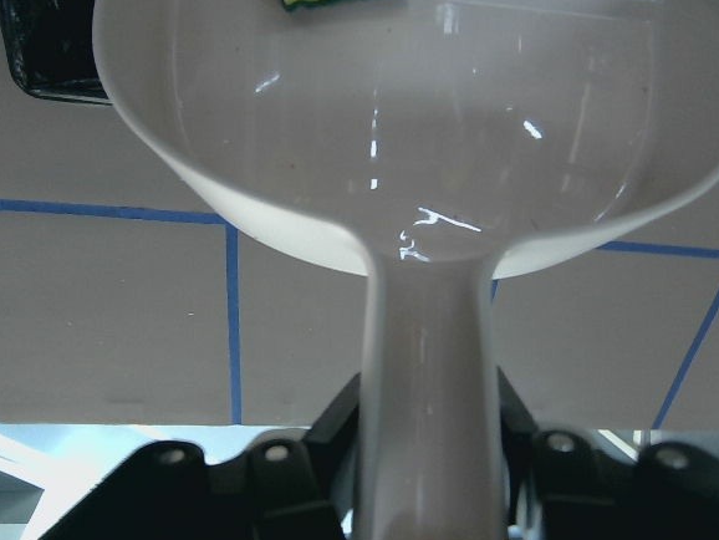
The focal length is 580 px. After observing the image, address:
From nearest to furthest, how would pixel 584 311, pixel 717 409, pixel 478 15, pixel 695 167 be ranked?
pixel 695 167
pixel 478 15
pixel 584 311
pixel 717 409

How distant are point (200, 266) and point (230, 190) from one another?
0.37 metres

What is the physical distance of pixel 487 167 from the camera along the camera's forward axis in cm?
23.6

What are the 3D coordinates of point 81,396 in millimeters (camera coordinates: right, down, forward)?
(-261, 119, 558)

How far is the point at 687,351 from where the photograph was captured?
1.876 ft

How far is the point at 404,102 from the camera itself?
0.25 meters

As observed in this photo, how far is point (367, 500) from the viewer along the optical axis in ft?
0.37

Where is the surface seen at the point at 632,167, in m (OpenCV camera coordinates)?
(0.108, -0.041, 0.226)

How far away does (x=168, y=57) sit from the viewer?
0.717 ft

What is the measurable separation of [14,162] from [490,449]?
44.6cm

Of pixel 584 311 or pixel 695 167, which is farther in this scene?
pixel 584 311

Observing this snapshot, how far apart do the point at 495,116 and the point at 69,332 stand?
434 millimetres

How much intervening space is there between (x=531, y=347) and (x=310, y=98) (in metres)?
0.39

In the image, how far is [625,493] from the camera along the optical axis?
0.342 ft

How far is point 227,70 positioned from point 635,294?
17.41 inches

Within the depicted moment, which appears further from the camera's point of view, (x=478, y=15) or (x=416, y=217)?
(x=478, y=15)

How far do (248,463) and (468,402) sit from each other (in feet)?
0.15

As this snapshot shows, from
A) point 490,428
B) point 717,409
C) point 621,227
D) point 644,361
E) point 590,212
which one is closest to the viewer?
point 490,428

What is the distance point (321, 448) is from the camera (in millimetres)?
112

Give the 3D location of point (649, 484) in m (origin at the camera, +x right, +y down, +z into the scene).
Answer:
(0.050, 0.037, 0.098)

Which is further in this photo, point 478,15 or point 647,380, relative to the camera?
point 647,380

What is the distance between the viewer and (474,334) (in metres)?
0.13

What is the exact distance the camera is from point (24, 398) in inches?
21.79
